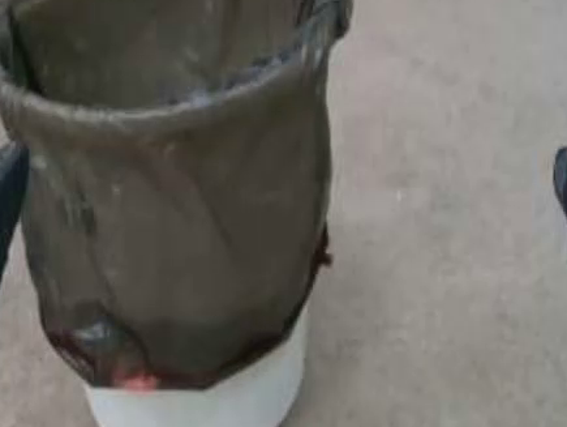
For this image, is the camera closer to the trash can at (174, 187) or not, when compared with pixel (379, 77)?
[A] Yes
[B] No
A
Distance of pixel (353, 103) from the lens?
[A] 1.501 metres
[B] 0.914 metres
B
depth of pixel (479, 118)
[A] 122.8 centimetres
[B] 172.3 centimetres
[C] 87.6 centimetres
C
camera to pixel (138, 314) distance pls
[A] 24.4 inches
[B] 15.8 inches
B
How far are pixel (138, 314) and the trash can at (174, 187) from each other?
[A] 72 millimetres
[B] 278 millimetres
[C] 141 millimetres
A
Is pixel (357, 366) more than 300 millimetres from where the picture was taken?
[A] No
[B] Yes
B
